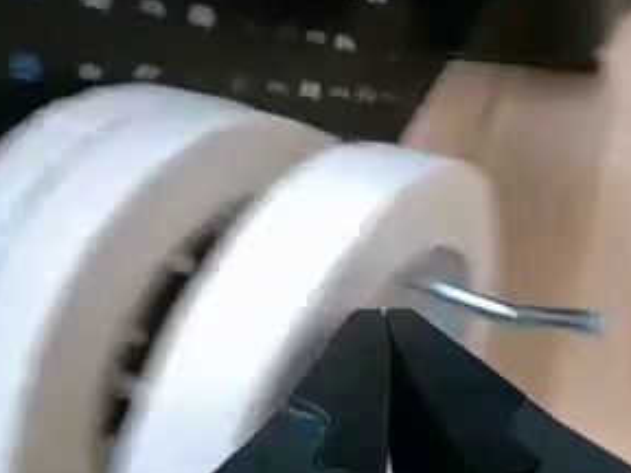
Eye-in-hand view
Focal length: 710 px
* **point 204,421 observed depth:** 4.2in
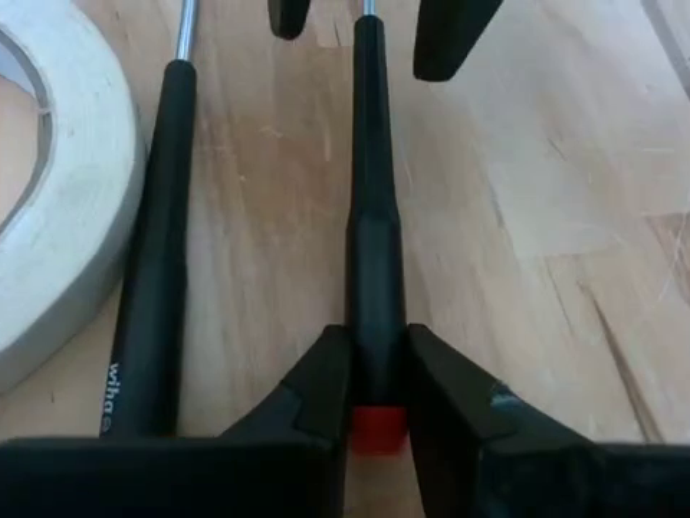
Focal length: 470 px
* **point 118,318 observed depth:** 3.7in
